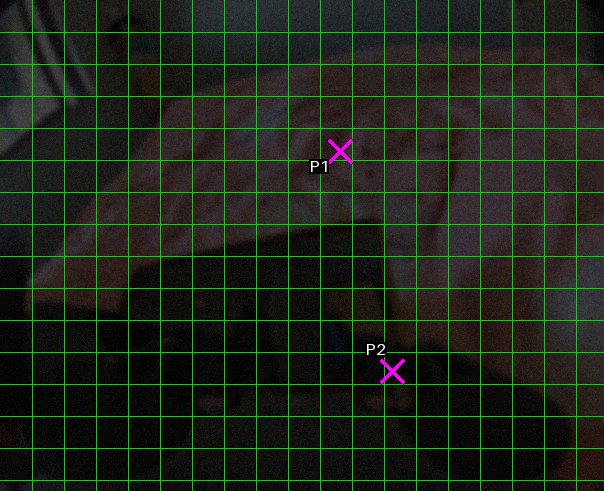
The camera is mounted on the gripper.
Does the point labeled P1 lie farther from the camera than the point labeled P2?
yes
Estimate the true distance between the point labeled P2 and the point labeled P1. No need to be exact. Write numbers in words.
forty centimetres
